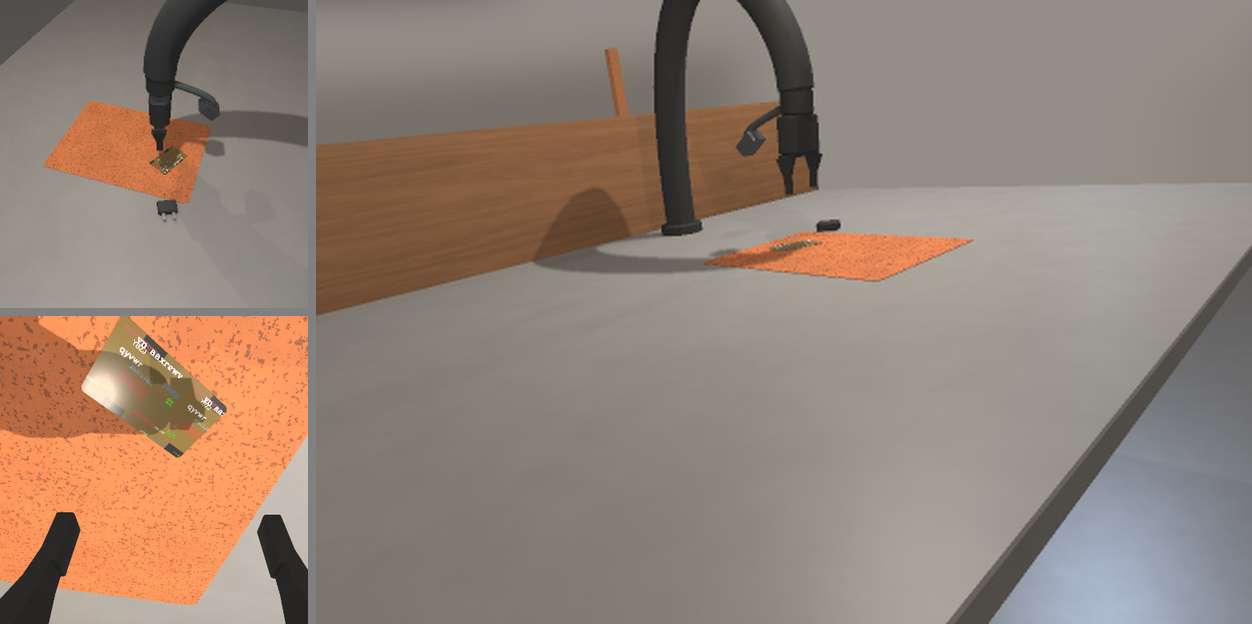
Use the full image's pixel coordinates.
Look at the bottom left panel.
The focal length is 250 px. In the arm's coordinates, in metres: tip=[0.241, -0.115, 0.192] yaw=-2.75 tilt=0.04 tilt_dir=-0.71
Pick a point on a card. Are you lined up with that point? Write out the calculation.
Card: pixel (151, 389)
Going straight down, the gripper lands at: (172, 426)
Error right in the picture ≈ -0.015 m
Error up in the picture ≈ 0.026 m
Picture right, in the arm's axes = (cos(yaw), sin(yaw)) = (cos(-2.75), sin(-2.75)) = (-0.924, -0.382)
Picture up, in the arm's axes = (-sin(yaw), cos(yaw)) = (0.382, -0.924)
Move = error right × picture right + error up × picture up = -0.015 × (-0.924, -0.382) + 0.026 × (0.382, -0.924) = (0.024, -0.018) m
Target = tip + move = (0.241, -0.115) + (0.024, -0.018) = (0.265, -0.133) m
Distance to move = √(0.024² + (-0.018)²) = 0.030 m
Lined up (within 0.02 m)? 0.030 ≥ 0.02, so no
